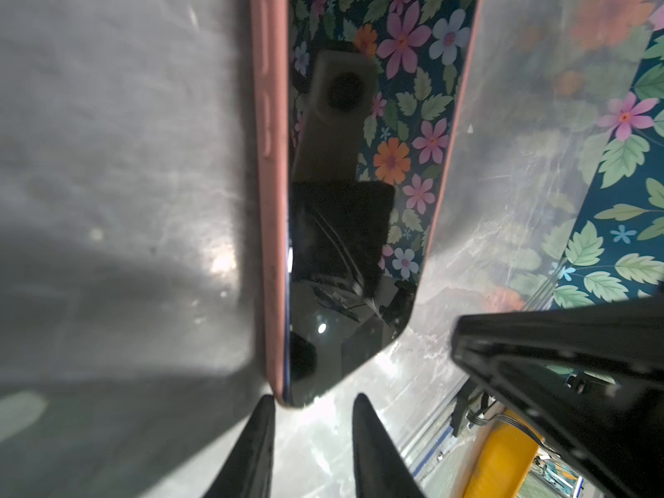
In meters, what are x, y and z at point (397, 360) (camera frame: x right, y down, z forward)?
(0.039, 0.062, 0.168)

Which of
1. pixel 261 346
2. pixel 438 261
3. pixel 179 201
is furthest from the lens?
pixel 438 261

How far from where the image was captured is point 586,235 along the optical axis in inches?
20.78

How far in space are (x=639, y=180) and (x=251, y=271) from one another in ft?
2.116

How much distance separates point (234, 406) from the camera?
0.088 metres

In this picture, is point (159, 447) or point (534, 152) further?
point (534, 152)

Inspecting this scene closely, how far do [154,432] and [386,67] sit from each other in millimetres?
120

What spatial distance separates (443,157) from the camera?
0.101 m

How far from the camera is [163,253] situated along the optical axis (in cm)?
5.9

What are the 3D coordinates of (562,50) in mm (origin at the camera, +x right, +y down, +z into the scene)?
(144, -117, 184)

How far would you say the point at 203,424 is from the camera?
0.082 m

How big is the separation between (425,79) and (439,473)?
424 millimetres

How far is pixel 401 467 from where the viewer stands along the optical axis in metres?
0.063

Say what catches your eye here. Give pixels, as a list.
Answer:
- pink case (272, 173)

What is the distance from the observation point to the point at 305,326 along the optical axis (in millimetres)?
83

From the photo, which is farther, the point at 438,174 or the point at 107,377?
the point at 438,174

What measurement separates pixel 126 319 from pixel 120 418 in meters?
0.026

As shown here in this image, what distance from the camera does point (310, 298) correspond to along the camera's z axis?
0.268 ft
